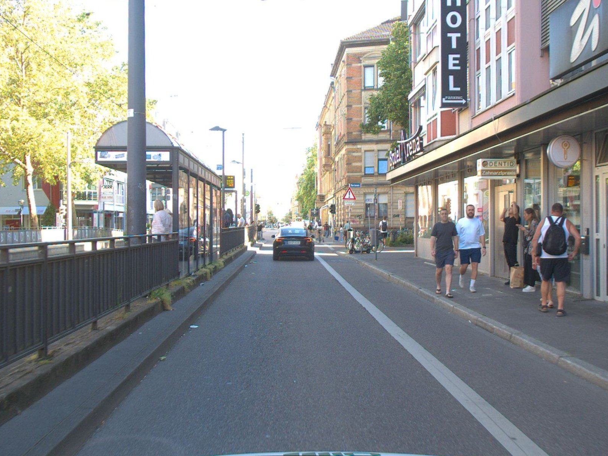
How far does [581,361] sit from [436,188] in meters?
16.6

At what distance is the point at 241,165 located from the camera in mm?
36421

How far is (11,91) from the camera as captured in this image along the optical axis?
42.7 metres

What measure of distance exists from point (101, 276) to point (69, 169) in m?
37.3

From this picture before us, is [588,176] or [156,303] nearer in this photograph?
[156,303]

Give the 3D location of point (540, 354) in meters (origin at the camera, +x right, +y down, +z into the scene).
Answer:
(2.94, 1.50, 7.64)

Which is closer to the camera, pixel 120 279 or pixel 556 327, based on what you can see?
pixel 120 279

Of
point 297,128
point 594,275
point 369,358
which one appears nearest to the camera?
point 369,358

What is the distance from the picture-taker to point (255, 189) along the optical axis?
1939 inches

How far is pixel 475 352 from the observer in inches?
301

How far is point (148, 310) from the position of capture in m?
8.43

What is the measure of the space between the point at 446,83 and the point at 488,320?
8.31 meters

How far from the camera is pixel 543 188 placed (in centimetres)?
1310

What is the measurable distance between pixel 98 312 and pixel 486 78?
1202 cm

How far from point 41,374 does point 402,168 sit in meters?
19.7

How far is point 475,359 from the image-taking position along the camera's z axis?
7.19 meters

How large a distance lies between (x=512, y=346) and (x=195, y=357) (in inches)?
164

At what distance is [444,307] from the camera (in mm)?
12227

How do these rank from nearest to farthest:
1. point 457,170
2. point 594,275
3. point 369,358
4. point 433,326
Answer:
point 369,358
point 433,326
point 594,275
point 457,170

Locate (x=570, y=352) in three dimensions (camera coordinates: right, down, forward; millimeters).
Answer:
(3122, 1389, 7225)

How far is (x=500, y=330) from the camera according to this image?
29.9 ft

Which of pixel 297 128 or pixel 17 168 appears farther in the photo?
pixel 17 168

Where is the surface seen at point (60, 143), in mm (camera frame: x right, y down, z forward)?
(-15579, -5181, 39049)
